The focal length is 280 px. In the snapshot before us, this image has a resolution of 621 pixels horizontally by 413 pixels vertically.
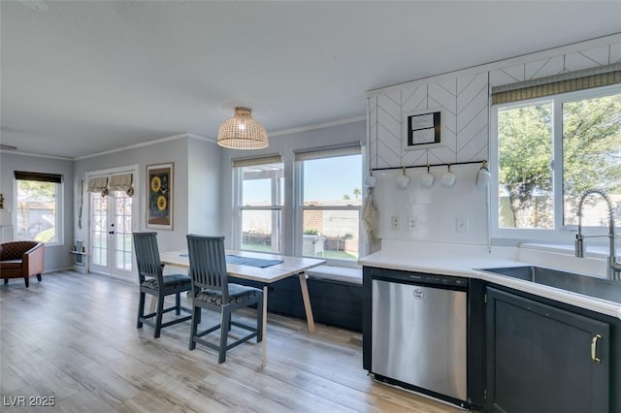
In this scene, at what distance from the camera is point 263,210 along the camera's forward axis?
4.08m

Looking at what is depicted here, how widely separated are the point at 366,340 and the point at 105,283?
15.5ft

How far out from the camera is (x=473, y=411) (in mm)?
1727

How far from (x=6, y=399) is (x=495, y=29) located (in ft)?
12.8

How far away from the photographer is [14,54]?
1936 mm

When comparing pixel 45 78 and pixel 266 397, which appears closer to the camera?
pixel 266 397

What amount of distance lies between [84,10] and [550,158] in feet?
10.4

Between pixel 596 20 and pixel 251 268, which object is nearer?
pixel 596 20

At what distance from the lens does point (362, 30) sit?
67.8 inches

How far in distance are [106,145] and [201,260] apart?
12.8ft

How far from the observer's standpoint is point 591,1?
151 cm

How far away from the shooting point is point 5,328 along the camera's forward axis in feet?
9.51

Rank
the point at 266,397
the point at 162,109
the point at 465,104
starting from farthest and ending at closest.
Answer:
the point at 162,109 → the point at 465,104 → the point at 266,397

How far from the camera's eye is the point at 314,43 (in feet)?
6.05

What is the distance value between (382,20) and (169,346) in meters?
3.06

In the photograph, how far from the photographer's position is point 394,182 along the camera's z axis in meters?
2.50

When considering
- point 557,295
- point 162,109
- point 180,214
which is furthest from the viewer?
point 180,214

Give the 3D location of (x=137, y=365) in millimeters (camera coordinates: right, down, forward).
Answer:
(-1387, 1271, 2223)

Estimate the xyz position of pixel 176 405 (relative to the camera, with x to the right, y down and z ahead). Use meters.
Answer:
(-0.85, 1.26, 1.76)

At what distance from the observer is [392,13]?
1.56m

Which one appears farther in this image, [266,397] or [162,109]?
[162,109]

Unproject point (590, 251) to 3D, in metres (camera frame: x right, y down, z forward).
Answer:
(1.68, 0.27, 1.67)

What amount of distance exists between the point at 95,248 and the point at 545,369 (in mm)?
6813
